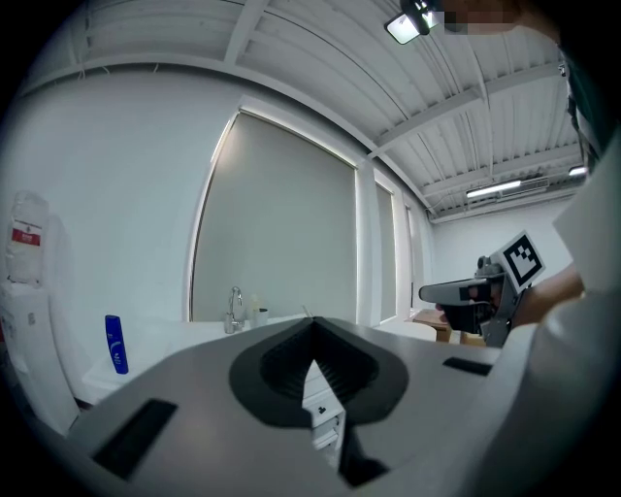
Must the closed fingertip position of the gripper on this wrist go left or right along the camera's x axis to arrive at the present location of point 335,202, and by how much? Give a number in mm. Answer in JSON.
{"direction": "right", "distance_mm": 238}

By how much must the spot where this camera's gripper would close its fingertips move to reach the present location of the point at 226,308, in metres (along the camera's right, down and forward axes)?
(-0.526, 0.313, 0.682)

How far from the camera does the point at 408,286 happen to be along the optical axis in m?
1.854

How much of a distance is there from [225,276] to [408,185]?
305.0cm

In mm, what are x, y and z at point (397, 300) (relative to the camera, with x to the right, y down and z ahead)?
(1291, 773, 1935)

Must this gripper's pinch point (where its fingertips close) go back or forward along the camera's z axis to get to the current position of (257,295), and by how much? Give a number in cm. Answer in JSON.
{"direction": "forward", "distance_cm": 80.3}

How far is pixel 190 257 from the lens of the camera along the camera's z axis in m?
0.698

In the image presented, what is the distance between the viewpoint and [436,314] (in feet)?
4.722

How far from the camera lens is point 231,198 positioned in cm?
87.8

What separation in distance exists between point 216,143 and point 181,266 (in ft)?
2.499

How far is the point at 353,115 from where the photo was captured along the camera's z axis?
1.257 m

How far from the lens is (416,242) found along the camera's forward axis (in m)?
2.365

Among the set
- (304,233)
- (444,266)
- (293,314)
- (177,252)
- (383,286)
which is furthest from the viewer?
(444,266)

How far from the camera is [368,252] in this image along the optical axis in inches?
57.50

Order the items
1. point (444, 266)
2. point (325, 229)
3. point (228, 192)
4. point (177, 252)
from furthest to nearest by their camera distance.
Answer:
point (444, 266) → point (325, 229) → point (228, 192) → point (177, 252)

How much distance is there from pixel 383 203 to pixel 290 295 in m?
1.865

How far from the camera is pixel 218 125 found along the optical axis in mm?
708

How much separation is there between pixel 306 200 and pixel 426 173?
7.727 feet

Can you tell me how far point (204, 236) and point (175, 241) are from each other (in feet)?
0.679

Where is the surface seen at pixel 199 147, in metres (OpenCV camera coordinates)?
(-0.667, -0.610, 0.642)

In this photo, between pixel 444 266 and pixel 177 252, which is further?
pixel 444 266

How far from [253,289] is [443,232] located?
165.97 inches

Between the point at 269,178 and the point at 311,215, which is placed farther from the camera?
the point at 311,215

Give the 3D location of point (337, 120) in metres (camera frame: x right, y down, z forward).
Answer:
(0.267, -1.302, 1.193)

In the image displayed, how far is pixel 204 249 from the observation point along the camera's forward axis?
759 mm

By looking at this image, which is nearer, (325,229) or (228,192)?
(228,192)

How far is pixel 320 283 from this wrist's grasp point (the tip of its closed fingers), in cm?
113.4
